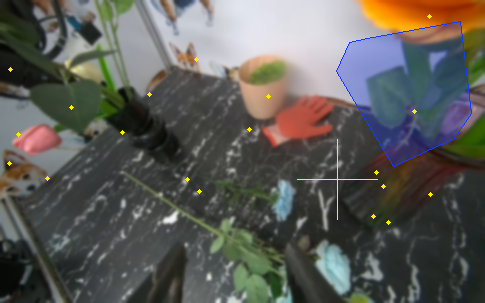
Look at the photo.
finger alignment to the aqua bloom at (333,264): 5.7in right, 6.4in down.
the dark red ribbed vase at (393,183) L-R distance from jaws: 8.5in right.
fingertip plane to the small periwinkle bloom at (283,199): 8.2in.
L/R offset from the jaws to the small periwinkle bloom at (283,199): 3.8in right.
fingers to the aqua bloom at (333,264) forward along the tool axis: 3.7in.
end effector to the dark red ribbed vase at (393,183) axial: 5.1in.
